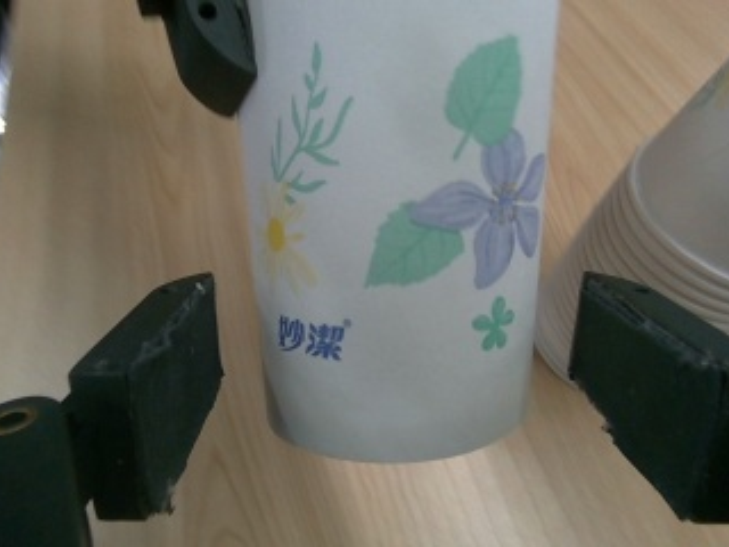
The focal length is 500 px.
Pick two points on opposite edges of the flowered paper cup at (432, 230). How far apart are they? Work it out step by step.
Physical span ~ 6.1 cm
Edge pixels: (251, 230), (538, 230)
Apparent span = 538 - 251 = 287 px
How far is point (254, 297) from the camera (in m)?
0.247
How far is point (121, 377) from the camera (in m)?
0.065
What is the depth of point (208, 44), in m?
0.089
